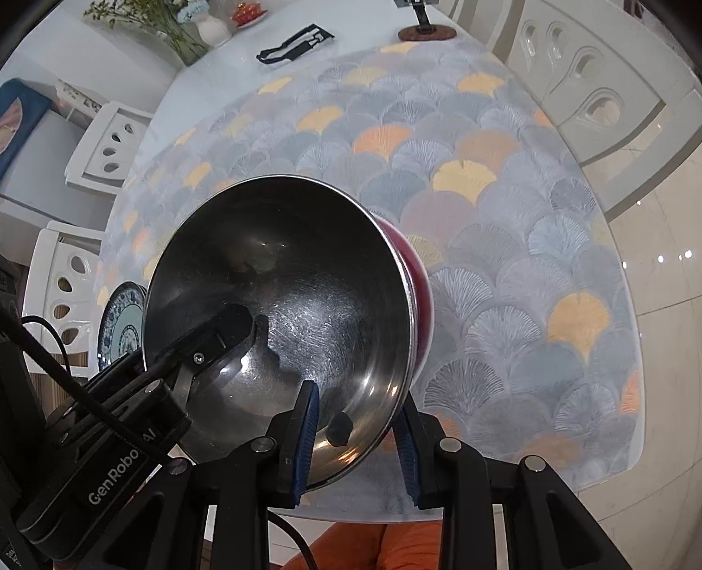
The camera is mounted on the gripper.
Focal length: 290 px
Which has more distance from the camera: the spot at (213, 349) or the spot at (154, 384)?
The spot at (213, 349).
What is the distance between the camera and the spot at (487, 463)?
0.06 m.
So how far away from us is the spot at (200, 296) in this picture?
0.13 m.
From the camera, how far is the spot at (204, 114)?
0.44 m.
